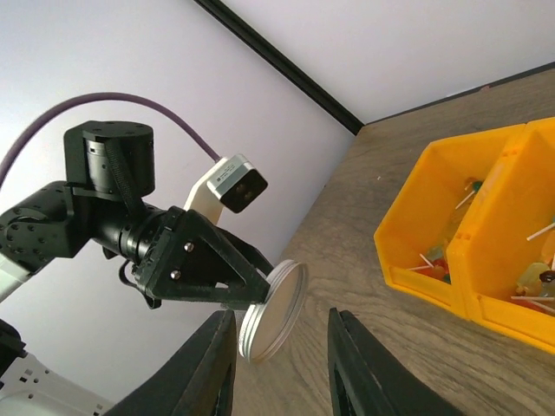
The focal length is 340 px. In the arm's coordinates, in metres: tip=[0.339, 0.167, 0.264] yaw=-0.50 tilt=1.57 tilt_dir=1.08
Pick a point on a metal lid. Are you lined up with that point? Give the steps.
Metal lid: at (269, 322)
Going straight down, the gripper lands: below the image
Error right in the image ≈ -0.083 m
Error up in the image ≈ 0.105 m
Image right, in the arm's axes = (cos(yaw), sin(yaw)) = (cos(-0.50), sin(-0.50)) = (0.878, -0.479)
Image up, in the arm's axes = (-sin(yaw), cos(yaw)) = (0.479, 0.878)
Move = error right · image right + error up · image up = -0.083 · (0.878, -0.479) + 0.105 · (0.479, 0.878) = (-0.023, 0.132) m
Target = tip + move = (0.339, 0.167) + (-0.023, 0.132) = (0.316, 0.299) m
Distance to move = √((-0.023)² + 0.132²) = 0.134 m
Lined up (within 0.02 m)? 0.134 ≥ 0.02, so no
